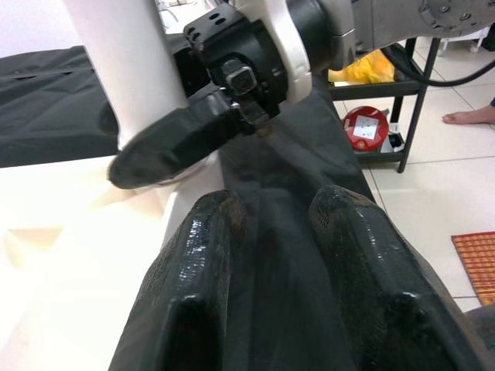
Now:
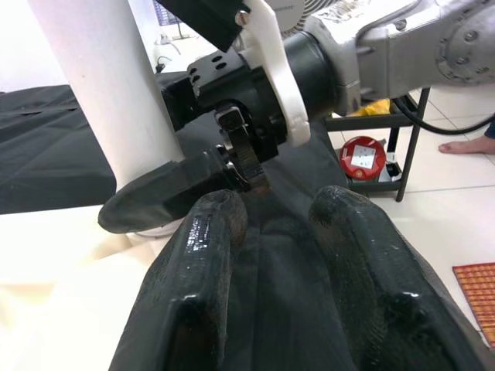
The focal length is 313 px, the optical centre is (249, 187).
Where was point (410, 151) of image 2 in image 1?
[413, 122]
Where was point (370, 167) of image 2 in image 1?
[372, 138]
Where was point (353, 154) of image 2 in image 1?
[355, 125]
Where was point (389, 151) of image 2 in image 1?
[392, 121]
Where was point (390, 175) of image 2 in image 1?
[393, 146]
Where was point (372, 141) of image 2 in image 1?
[375, 111]
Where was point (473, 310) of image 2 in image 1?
[470, 277]
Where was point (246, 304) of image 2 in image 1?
[247, 251]
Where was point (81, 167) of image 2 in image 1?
[79, 128]
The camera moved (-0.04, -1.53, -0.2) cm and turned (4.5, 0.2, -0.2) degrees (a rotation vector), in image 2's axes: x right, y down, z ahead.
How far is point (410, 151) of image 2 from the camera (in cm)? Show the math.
Same point in image 1: (413, 122)
Lens distortion: small
Without the rotation = (413, 122) rotated by (-4.5, -0.2, 0.2) degrees = (410, 148)
Parallax in y = 148 - 151 = -3 px, too small to triangulate
Depth by eye ~ 100.1 cm
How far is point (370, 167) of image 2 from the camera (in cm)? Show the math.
Same point in image 1: (372, 138)
Lens distortion: small
Without the rotation = (372, 138) rotated by (-4.5, -0.2, 0.2) degrees = (370, 163)
Parallax in y = 163 - 167 = -4 px, too small to triangulate
Depth by eye ~ 112.8 cm
